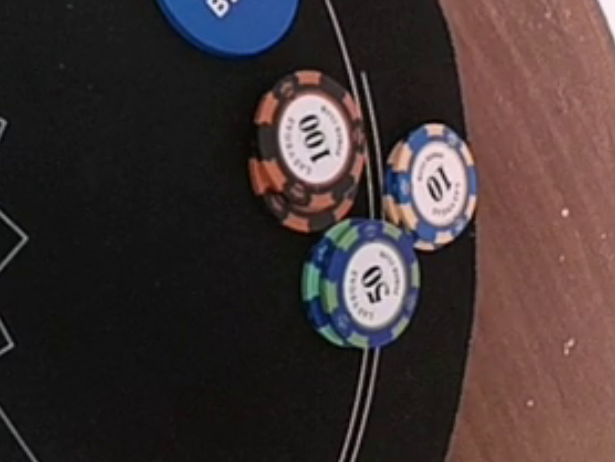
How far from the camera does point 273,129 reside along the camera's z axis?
209 millimetres

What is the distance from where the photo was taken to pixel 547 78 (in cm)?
31.0

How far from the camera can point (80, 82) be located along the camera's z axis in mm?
179

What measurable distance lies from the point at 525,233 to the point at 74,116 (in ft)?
0.629

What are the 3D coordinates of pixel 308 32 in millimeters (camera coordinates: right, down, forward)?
(1, -61, 225)

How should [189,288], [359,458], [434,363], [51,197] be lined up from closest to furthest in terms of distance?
[51,197]
[189,288]
[359,458]
[434,363]

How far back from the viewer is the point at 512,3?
29.7 cm

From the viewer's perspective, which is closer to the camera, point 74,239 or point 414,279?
point 74,239

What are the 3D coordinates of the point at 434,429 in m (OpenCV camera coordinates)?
(0.047, 0.071, 0.262)

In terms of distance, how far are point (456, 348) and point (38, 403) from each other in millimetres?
153

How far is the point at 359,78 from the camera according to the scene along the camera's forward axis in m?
0.238

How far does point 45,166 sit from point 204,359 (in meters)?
0.068

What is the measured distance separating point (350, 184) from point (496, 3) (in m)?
0.119

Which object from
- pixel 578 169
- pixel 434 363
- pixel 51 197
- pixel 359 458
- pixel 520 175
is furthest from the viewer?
pixel 578 169

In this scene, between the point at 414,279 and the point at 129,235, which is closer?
the point at 129,235

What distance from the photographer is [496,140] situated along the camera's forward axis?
0.286 metres

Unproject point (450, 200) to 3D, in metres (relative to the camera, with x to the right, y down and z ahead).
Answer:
(0.049, -0.010, 0.254)

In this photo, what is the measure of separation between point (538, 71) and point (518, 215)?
6.3 cm

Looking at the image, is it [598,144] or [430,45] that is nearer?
[430,45]

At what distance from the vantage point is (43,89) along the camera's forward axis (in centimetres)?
17.3

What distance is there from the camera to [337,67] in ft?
0.763

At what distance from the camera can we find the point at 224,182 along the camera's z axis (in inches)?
8.13

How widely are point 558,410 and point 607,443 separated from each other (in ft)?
0.191
